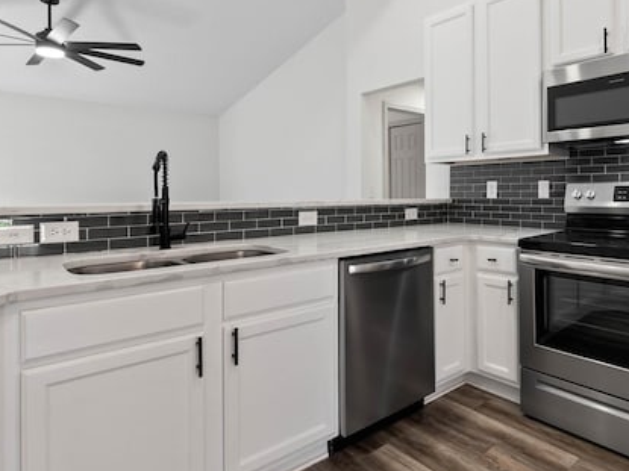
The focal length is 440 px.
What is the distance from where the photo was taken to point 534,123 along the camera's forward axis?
7.61 feet

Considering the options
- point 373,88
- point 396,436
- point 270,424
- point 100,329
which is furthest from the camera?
point 373,88

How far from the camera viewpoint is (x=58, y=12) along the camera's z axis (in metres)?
4.47

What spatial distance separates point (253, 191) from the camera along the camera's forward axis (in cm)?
686

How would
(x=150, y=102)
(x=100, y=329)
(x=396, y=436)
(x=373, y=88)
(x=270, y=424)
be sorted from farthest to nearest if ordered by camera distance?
(x=150, y=102) > (x=373, y=88) > (x=396, y=436) > (x=270, y=424) > (x=100, y=329)

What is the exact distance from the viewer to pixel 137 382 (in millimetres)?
1444

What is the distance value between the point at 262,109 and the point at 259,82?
42cm

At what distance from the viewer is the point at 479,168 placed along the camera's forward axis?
3.04m

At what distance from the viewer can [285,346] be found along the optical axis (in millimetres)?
1772

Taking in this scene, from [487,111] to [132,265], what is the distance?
6.91ft

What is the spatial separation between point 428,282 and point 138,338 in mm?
1366

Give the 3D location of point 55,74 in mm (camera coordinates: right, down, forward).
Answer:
(-3172, -2013, 5724)

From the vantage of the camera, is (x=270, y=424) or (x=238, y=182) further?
(x=238, y=182)

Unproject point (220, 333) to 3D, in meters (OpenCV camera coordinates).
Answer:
(-0.32, 0.34, 1.60)

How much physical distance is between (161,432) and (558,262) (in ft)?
5.70

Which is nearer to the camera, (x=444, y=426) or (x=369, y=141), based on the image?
(x=444, y=426)

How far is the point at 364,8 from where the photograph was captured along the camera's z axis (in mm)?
4134

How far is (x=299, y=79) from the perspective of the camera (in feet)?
19.1

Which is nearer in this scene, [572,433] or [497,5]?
[572,433]

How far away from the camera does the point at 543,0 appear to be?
7.30 ft

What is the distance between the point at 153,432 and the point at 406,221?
6.81 ft

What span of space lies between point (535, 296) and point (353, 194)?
255cm

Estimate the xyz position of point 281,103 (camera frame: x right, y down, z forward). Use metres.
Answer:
(-0.44, -1.88, 6.19)
